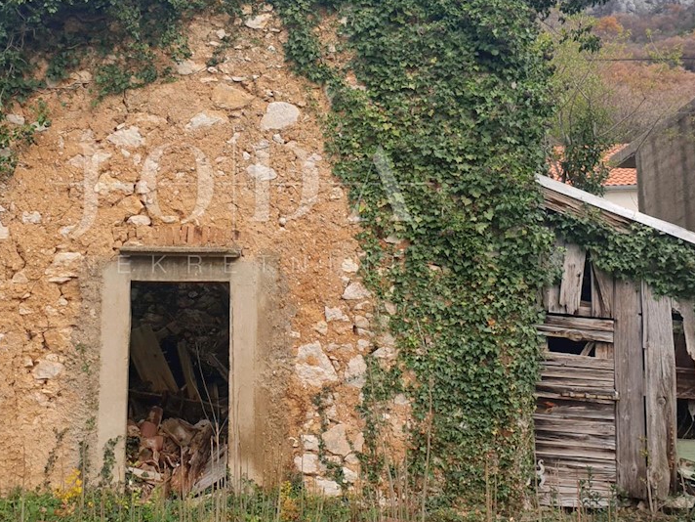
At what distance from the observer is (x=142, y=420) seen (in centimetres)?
787

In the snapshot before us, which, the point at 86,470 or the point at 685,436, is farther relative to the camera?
the point at 685,436

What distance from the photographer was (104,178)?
6.33 meters

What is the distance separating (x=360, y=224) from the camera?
21.5 ft

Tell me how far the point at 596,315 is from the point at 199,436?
12.7ft

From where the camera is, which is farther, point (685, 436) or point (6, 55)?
point (685, 436)

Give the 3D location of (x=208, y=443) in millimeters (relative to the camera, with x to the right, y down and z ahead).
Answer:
(-1384, 1788, 7597)

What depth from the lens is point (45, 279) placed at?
6.13 m

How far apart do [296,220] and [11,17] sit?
3.03m

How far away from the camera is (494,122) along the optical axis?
22.1 feet

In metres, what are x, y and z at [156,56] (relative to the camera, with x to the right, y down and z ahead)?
(-1.69, -1.82, 6.54)

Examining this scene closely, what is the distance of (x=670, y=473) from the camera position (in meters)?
7.02

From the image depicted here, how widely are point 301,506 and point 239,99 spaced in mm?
3384

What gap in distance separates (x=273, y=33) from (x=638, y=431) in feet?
15.3

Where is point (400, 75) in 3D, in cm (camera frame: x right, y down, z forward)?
(46, -163, 674)

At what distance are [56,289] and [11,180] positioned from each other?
1.02m

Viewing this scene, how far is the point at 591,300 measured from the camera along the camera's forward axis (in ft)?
23.5

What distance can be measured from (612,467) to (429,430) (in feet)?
5.58

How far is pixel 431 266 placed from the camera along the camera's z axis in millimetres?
6566

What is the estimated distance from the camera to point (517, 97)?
270 inches
